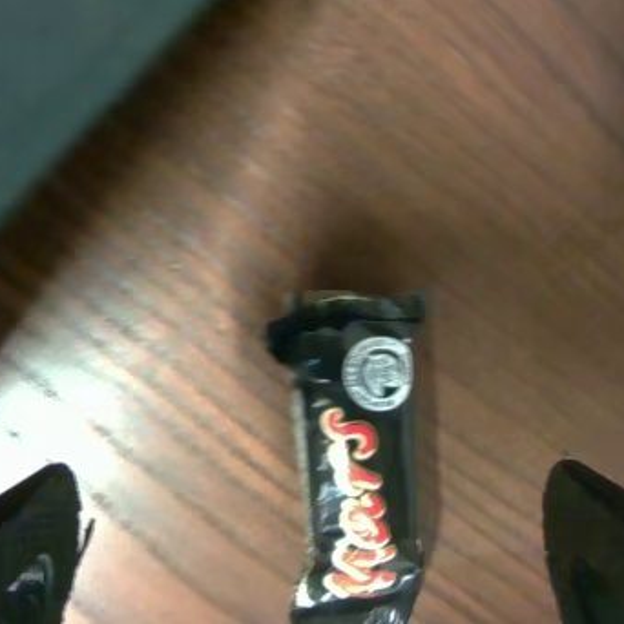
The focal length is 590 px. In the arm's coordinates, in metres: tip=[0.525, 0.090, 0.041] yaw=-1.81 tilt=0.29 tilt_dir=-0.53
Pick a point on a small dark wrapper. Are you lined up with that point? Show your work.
Small dark wrapper: at (342, 338)
Spot straight below the gripper: (288, 424)
Gap right in the picture ≈ 0.011 m
Gap up in the picture ≈ 0.020 m
Picture right, in the arm's axes = (cos(yaw), sin(yaw)) = (cos(-1.81), sin(-1.81)) = (-0.237, -0.972)
Picture up, in the arm's axes = (-sin(yaw), cos(yaw)) = (0.972, -0.237)
Move = gap right * picture right + gap up * picture up = 0.011 * (-0.237, -0.972) + 0.020 * (0.972, -0.237) = (0.017, -0.015) m
Target = tip + move = (0.525, 0.090) + (0.017, -0.015) = (0.542, 0.075) m
Length of the move = sqrt(0.017^2 + (-0.015)^2) = 0.023 m
Lined up (within 0.02 m)? 0.023 >= 0.02, so no
